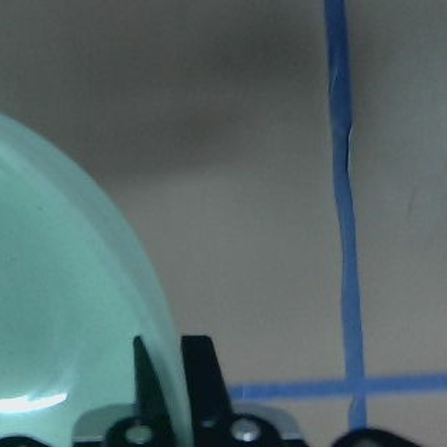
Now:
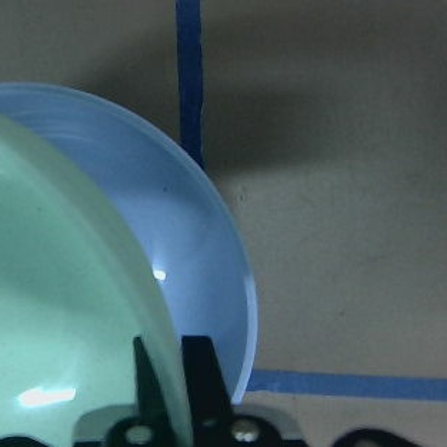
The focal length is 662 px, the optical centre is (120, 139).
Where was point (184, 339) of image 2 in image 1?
on the gripper
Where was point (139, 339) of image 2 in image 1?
on the gripper
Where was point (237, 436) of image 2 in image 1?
on the gripper
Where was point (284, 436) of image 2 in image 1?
on the gripper
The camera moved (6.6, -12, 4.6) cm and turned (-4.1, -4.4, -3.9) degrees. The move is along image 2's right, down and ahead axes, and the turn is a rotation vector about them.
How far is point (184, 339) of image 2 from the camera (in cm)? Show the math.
Match in image 1: it moves with the camera, so can't triangulate
Estimated depth ≈ 15.7 cm
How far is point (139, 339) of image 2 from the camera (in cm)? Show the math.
Match in image 1: it moves with the camera, so can't triangulate
Estimated depth ≈ 15.3 cm
